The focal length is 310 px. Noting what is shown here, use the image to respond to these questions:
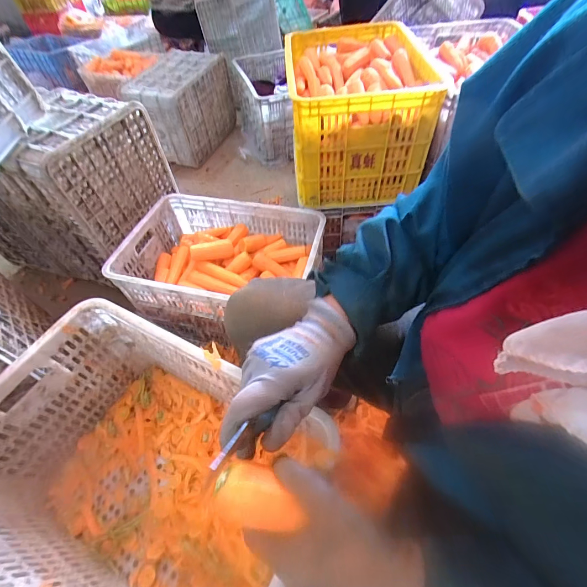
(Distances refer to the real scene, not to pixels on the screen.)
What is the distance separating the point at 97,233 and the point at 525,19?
1.51 meters

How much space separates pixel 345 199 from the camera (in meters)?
0.89

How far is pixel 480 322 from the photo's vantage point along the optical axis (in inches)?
9.28

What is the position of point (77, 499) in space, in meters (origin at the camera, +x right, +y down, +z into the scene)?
(-0.517, 0.494, 0.742)

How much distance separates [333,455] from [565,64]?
47.3cm

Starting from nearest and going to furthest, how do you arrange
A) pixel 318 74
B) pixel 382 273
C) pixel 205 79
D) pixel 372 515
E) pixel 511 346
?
pixel 511 346 → pixel 372 515 → pixel 382 273 → pixel 318 74 → pixel 205 79

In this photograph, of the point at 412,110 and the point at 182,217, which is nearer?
the point at 412,110

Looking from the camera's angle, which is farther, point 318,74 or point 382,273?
point 318,74

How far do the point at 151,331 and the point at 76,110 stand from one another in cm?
78.0

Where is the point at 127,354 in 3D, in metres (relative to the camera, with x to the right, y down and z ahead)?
(-0.452, 0.165, 0.845)

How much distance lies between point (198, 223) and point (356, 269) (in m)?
0.89

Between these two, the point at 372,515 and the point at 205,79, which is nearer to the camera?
the point at 372,515

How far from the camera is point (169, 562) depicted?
64.9 centimetres

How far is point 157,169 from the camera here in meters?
1.04

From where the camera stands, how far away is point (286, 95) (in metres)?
1.43

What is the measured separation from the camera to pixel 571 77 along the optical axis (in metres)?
0.16

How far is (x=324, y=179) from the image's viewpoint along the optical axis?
831 mm

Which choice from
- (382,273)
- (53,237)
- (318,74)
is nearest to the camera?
(382,273)

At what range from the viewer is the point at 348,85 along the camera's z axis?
0.81 m

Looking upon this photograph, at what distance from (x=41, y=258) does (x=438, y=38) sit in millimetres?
1602

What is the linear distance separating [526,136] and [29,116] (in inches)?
43.53

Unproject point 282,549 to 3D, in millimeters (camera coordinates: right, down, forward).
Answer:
(-8, 190, 230)

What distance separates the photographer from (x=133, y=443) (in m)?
0.79
